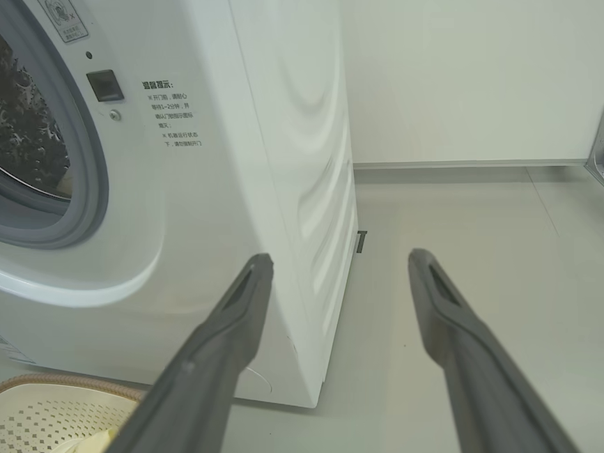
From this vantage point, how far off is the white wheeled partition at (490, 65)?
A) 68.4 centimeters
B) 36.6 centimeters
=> A
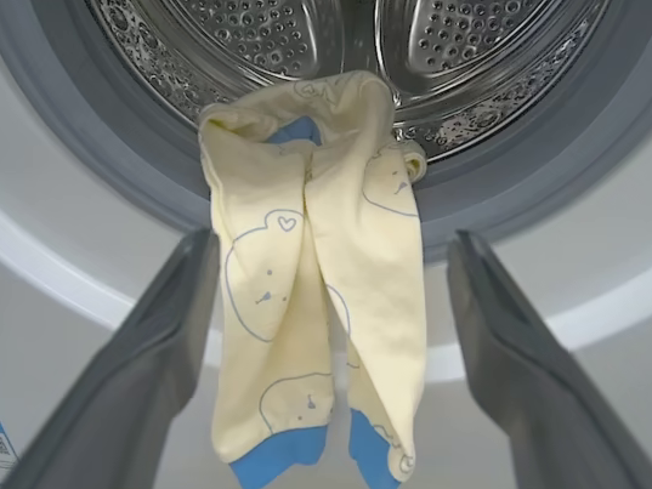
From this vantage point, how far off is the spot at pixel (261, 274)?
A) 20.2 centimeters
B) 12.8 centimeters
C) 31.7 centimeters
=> C
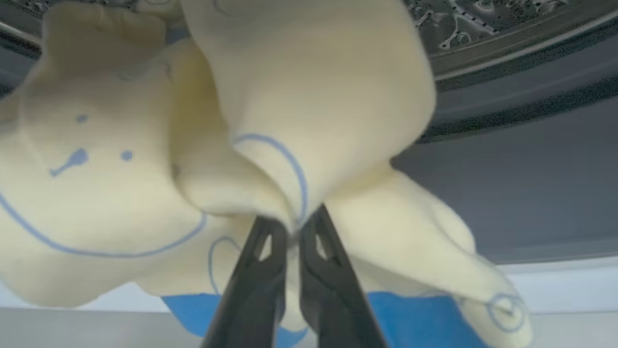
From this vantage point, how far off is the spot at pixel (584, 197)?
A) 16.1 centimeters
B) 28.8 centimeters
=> A
